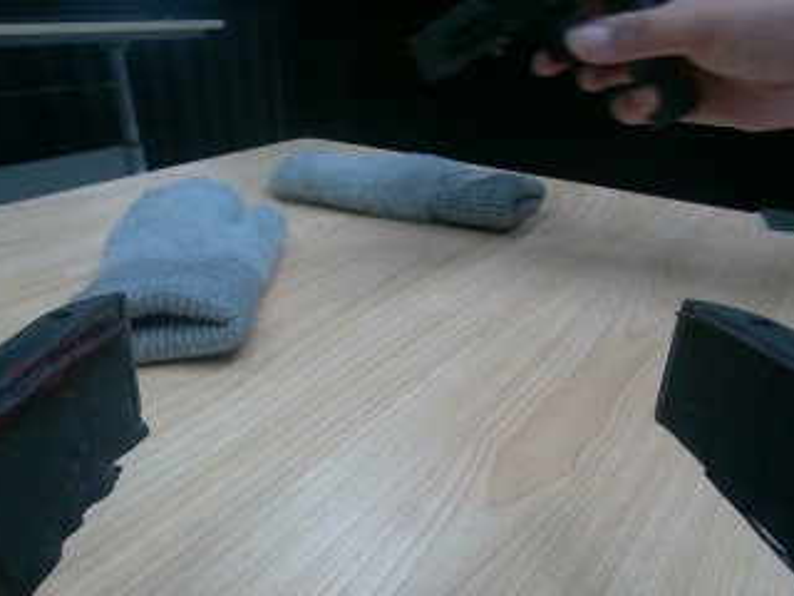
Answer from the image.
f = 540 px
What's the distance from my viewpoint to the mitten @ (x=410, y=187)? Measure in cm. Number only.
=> 39.3
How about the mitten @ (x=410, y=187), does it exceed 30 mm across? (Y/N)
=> Y.
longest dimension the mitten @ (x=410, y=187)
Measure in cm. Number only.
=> 21.1
